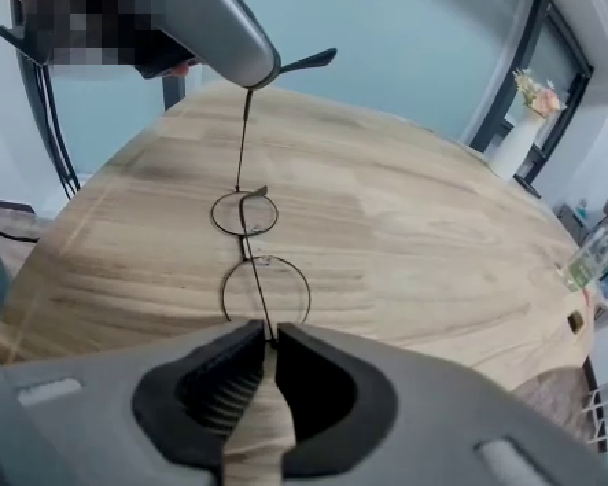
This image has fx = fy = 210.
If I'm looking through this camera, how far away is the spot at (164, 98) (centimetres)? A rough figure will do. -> 73 cm
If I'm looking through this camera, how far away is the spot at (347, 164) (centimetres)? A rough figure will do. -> 29 cm
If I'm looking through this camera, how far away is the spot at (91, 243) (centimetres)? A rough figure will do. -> 11 cm
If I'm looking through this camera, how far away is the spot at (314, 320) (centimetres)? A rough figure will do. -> 13 cm
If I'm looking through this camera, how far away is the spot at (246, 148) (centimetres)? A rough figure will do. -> 25 cm
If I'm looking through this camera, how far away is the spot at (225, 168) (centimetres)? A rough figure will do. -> 21 cm
